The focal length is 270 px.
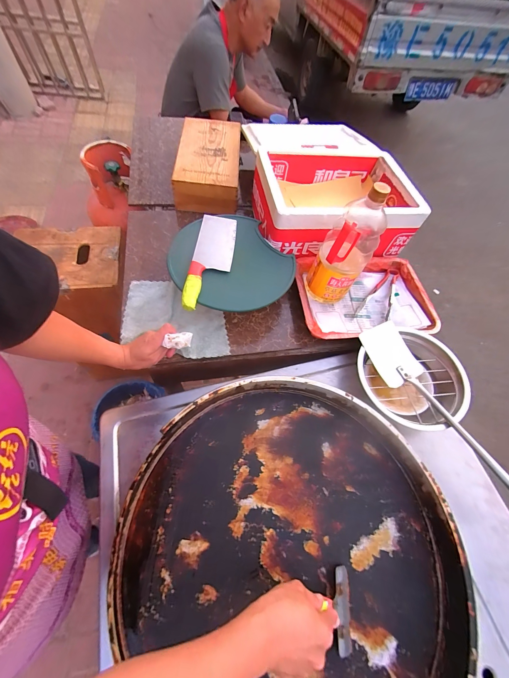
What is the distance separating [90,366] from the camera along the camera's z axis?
1262 millimetres

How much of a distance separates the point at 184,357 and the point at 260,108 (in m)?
1.531

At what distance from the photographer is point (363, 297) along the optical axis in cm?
74.2

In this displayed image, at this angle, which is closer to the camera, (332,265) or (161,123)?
(332,265)

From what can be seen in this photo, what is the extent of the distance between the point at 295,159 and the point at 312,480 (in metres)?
0.825

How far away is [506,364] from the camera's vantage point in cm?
168.8

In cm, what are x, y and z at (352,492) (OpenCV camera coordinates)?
(17.9, 27.8, 48.2)

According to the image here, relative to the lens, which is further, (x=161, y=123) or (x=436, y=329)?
(x=161, y=123)

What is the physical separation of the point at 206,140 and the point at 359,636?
1.193 meters

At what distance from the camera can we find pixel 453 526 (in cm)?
42.1

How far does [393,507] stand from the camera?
1.551 ft

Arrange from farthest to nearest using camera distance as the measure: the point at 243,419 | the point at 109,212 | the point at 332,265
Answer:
the point at 109,212 → the point at 332,265 → the point at 243,419

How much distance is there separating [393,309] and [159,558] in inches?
29.24

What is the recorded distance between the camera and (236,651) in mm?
257

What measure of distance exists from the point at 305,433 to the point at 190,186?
28.35 inches

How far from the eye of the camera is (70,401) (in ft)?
3.959

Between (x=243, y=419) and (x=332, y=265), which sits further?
(x=332, y=265)

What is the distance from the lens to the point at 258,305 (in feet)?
1.896

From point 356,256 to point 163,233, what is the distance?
54.4 cm

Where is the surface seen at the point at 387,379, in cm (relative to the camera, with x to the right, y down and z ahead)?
(29.0, 8.8, 58.0)

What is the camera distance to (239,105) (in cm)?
150.5

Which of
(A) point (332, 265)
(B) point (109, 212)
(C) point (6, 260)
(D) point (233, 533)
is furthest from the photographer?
(B) point (109, 212)

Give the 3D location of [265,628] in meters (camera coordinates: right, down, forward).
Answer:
(0.011, 0.306, 0.281)
